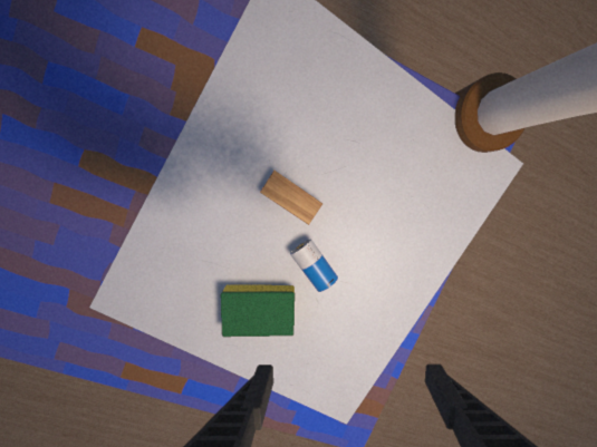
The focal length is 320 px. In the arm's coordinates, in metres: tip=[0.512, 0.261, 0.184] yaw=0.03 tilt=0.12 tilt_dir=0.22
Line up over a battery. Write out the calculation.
Battery: pixel (314, 265)
Spot straight below the gripper: (311, 260)
Offset right in the picture ≈ 0.003 m
Offset up in the picture ≈ -0.006 m
Picture right, in the arm's axes = (cos(yaw), sin(yaw)) = (cos(0.03), sin(0.03)) = (1.000, 0.030)
Picture up, in the arm's axes = (-sin(yaw), cos(yaw)) = (-0.030, 1.000)
Move = offset right × picture right + offset up × picture up = 0.003 × (1.000, 0.030) + (-0.006) × (-0.030, 1.000) = (0.003, -0.006) m
New position = tip + move = (0.512, 0.261) + (0.003, -0.006) = (0.515, 0.255) m
Distance to move = √(0.003² + (-0.006)²) = 0.007 m
Already lined up (within 0.02 m)? 0.007 < 0.02, so yes
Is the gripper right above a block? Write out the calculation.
Block: pixel (291, 197)
Spot straight below the gripper: (311, 260)
Offset right in the picture ≈ -0.022 m
Offset up in the picture ≈ 0.076 m
Picture right, in the arm's axes = (cos(yaw), sin(yaw)) = (cos(0.03), sin(0.03)) = (1.000, 0.030)
Picture up, in the arm's axes = (-sin(yaw), cos(yaw)) = (-0.030, 1.000)
Move = offset right × picture right + offset up × picture up = -0.022 × (1.000, 0.030) + 0.076 × (-0.030, 1.000) = (-0.024, 0.075) m
New position = tip + move = (0.512, 0.261) + (-0.024, 0.075) = (0.488, 0.336) m
Distance to move = √((-0.024)² + 0.075²) = 0.079 m
Lined up (within 0.02 m)? 0.079 ≥ 0.02, so no
